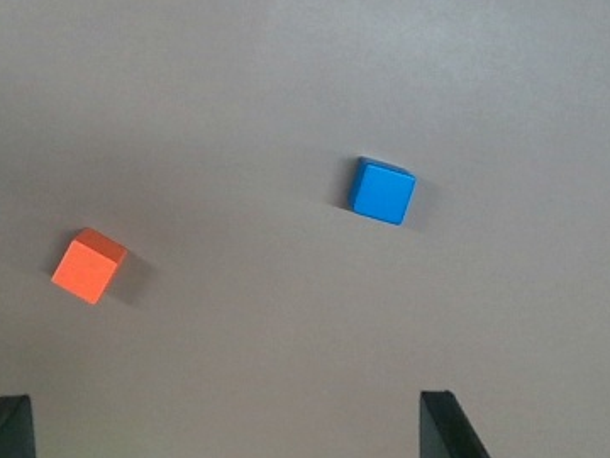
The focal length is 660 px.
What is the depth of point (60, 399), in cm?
71.1
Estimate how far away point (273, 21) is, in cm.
64.6
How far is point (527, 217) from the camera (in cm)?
67.3
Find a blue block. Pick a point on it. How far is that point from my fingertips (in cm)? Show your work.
Where the fingertips would meet: at (227, 402), depth ≈ 16.4 cm
Blue block: at (380, 194), depth ≈ 62.2 cm
Forward = object depth - fingertip depth = 62.2 - 16.4 = 45.8 cm
Right of the fingertips ≈ 11.5 cm
Down from the fingertips ≈ -3.1 cm
Distance = sqrt(forward^2 + right^2 + down^2) = sqrt(45.8^2 + 11.5^2 + (-3.1)^2) = 47.3 cm
